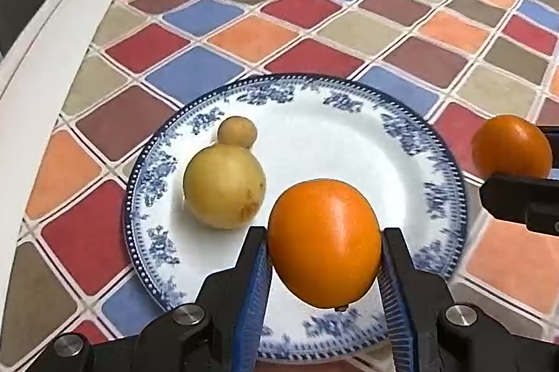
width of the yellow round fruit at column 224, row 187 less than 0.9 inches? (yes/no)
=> No.
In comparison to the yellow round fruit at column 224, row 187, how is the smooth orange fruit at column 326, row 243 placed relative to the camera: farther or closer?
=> Closer.
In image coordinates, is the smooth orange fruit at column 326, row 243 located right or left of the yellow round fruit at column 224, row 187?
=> Right.
